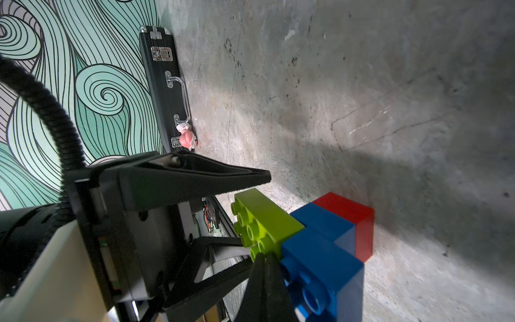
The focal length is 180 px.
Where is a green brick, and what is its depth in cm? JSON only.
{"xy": [265, 225], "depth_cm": 9.7}
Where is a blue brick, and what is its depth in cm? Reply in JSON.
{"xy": [322, 271], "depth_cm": 7.2}
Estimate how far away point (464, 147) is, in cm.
7.1
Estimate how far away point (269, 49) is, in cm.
14.9
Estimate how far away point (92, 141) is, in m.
0.585
